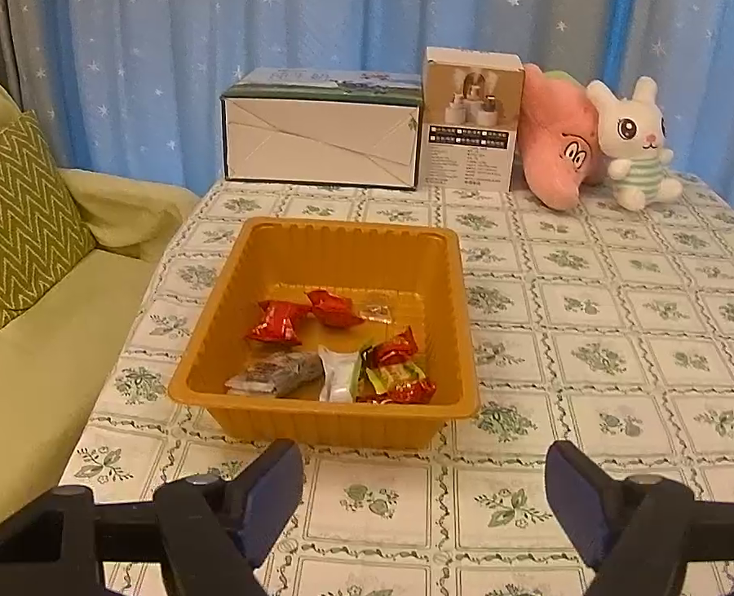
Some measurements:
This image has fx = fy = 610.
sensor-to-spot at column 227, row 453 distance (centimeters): 43.9
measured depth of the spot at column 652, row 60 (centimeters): 89.1
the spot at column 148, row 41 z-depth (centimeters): 122.8
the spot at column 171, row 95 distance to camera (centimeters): 128.6
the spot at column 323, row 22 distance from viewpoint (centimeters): 107.4
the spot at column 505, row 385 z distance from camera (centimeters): 51.4
